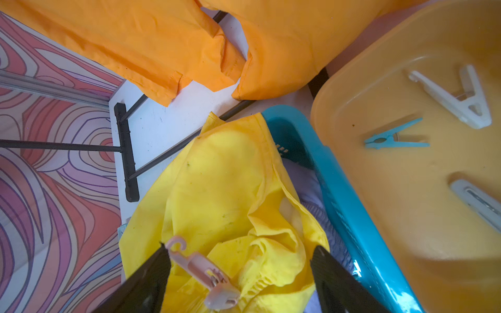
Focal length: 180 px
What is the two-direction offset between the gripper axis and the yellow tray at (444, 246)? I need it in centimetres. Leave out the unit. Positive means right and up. [21.1, -7.2]
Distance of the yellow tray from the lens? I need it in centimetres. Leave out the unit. 18.3
